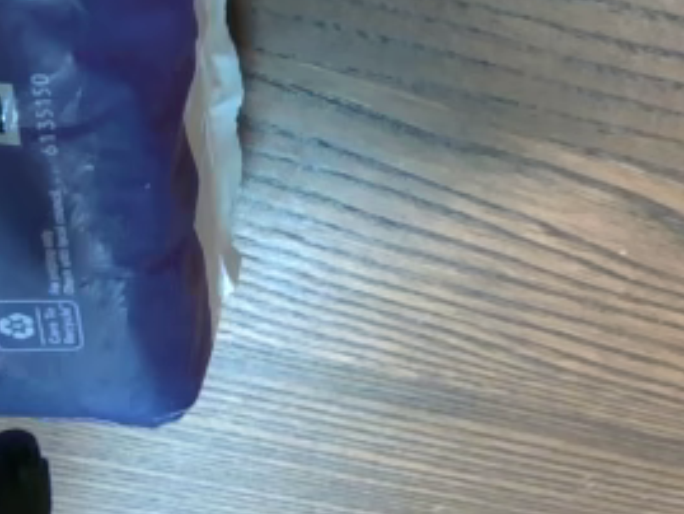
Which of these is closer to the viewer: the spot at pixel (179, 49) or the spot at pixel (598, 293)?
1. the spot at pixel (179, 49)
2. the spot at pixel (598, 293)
1.
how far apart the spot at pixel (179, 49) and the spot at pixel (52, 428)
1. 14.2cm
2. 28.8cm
1.
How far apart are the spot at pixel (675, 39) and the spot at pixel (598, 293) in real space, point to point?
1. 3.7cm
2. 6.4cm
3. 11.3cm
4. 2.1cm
2.
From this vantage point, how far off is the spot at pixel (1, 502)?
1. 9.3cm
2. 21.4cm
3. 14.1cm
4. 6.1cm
1.
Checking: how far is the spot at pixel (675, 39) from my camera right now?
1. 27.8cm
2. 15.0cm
2.
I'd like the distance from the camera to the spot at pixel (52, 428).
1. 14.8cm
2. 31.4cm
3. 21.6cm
3.
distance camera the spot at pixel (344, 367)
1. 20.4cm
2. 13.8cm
1.
